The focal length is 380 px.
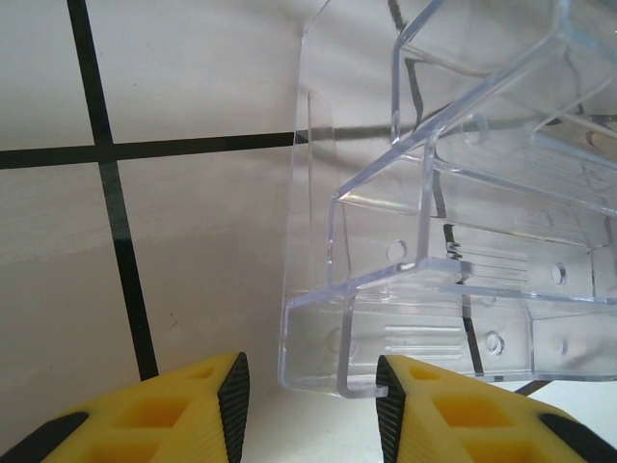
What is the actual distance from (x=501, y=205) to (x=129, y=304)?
13.5 cm

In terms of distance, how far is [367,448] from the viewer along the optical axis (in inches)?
4.31

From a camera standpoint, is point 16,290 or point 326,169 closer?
point 16,290

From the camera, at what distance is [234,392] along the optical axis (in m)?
0.082

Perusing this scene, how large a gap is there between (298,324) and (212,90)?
67mm

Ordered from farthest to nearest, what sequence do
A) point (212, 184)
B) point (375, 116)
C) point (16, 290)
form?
point (375, 116) → point (212, 184) → point (16, 290)

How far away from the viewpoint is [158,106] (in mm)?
95

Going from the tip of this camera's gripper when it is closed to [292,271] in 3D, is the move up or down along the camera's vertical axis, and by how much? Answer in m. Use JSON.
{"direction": "up", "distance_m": 0.024}

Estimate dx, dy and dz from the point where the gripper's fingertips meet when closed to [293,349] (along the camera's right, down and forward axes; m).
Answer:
(-0.005, -0.003, 0.010)

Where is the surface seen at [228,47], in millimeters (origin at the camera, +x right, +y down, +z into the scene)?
(-22, -52, 105)

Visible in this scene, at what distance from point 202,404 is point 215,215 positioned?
0.155 feet

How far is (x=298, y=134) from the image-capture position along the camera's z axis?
0.112 m

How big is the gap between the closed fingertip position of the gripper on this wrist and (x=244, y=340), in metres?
0.019

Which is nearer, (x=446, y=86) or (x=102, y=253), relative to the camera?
(x=102, y=253)

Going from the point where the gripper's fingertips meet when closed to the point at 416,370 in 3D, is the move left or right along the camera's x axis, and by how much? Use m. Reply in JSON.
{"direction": "right", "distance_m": 0.022}

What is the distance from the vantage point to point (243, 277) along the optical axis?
0.327 ft

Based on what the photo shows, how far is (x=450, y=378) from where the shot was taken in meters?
0.076

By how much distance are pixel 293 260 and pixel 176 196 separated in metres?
0.035

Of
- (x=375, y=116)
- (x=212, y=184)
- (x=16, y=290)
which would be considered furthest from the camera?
(x=375, y=116)

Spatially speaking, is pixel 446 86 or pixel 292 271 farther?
pixel 446 86

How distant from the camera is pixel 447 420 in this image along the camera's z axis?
7.1cm

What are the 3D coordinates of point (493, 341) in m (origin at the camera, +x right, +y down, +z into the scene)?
(0.067, 0.039, 0.135)

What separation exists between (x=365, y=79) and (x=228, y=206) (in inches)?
2.51

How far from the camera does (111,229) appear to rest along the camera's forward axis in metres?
0.088

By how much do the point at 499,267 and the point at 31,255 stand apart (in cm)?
14.4

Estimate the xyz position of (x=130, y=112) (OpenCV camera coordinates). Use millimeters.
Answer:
(-43, -30, 92)

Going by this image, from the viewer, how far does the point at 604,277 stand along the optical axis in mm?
172
